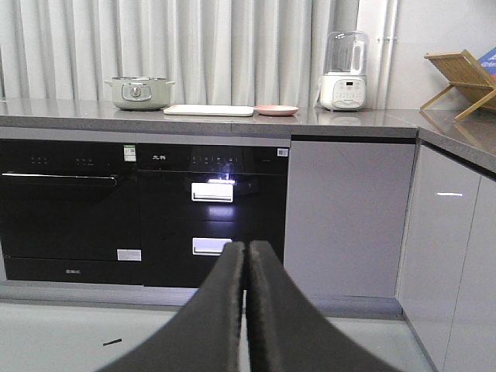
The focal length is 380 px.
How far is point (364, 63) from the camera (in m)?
1.799
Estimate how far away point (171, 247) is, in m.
1.614
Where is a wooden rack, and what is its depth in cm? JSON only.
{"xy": [462, 70], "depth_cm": 164.6}
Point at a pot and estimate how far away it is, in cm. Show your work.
Position in the image: (140, 93)
Opposite edges: (112, 93), (169, 93)
Apparent size = 169 − 112 = 57 px
Actual size ≈ 23.9 cm
Depth = focal length × actual size ÷ apparent size = 380 × 23.9 ÷ 57 = 159.3 cm
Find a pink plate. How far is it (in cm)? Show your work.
Position in the image: (271, 110)
Opposite edges: (255, 110), (297, 110)
Apparent size = 297 − 255 = 42 px
Actual size ≈ 18.2 cm
Depth = focal length × actual size ÷ apparent size = 380 × 18.2 ÷ 42 = 164.7 cm
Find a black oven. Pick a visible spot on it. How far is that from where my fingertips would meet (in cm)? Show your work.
Where the fingertips would meet: pixel (247, 271), depth ≈ 12.0 cm
Black oven: pixel (207, 197), depth ≈ 154.0 cm
Forward = object depth − fingertip depth = 154.0 − 12.0 = 142.0 cm
Right of the fingertips ≈ -15.8 cm
Down from the fingertips ≈ 5.9 cm
Distance = √(forward² + right² + down²) = √(142.0² + (-15.8)² + 5.9²) = 143.0 cm
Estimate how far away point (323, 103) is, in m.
1.894
